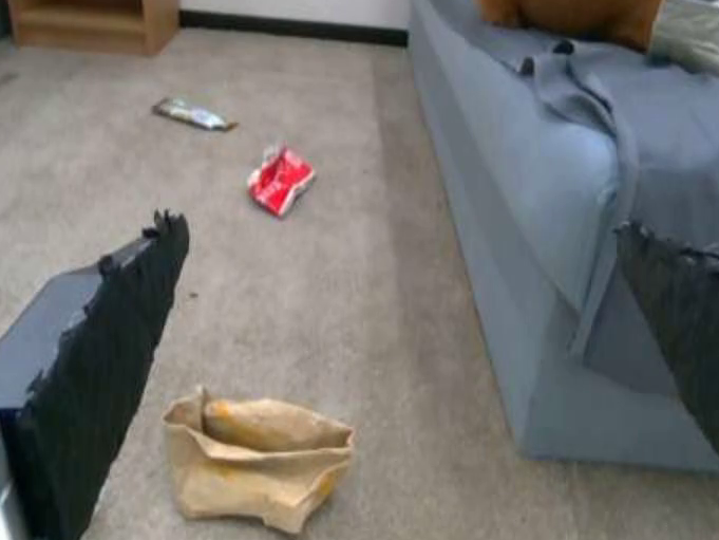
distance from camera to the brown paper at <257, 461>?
0.525 metres
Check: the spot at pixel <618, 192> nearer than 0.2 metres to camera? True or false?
False
